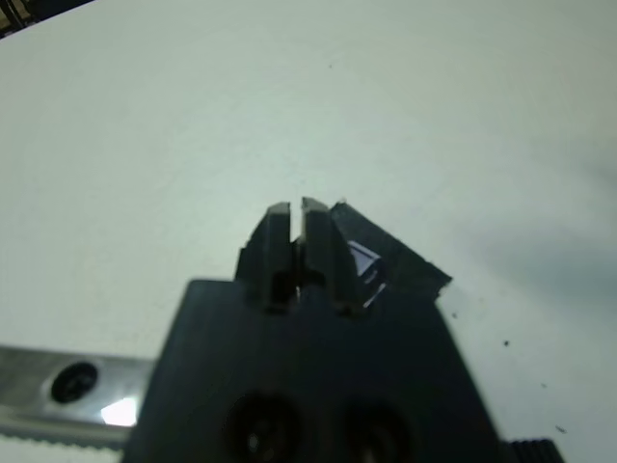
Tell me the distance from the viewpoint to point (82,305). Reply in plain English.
In camera coordinates, point (82,305) has a depth of 13.5 cm.
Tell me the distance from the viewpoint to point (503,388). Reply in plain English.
In camera coordinates, point (503,388) has a depth of 10.9 cm.
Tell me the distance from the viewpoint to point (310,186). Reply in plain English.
In camera coordinates, point (310,186) has a depth of 16.8 cm.
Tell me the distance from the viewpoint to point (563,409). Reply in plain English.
In camera coordinates, point (563,409) has a depth of 10.3 cm.
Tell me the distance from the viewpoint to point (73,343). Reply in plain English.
In camera coordinates, point (73,343) has a depth of 12.5 cm.
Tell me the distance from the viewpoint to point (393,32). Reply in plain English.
In camera coordinates, point (393,32) has a depth of 25.2 cm.
